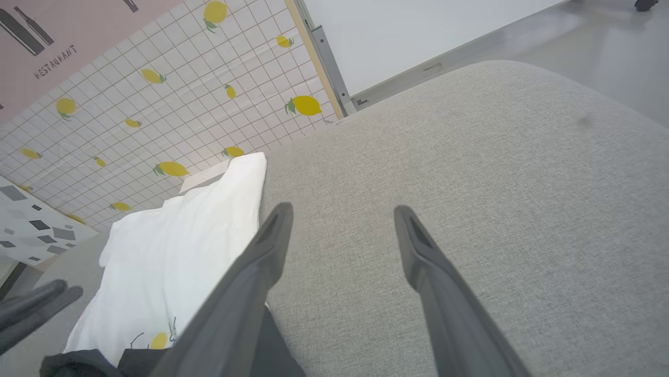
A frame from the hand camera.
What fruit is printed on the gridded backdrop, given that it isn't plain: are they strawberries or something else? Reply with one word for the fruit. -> Lemons
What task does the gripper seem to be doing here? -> It seems to be handling or picking up cloth items lying on a grey fabric surface.
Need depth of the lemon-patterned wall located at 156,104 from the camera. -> about 84.9 cm
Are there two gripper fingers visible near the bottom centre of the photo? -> Yes, there are.
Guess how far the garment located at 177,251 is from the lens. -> about 36.2 cm
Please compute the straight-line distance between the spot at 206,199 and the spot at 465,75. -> about 46.0 cm
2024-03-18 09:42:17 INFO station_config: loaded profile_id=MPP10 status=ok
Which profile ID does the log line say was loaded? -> The log line says the loaded profile ID was MPP10.
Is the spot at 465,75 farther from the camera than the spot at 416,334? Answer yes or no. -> yes
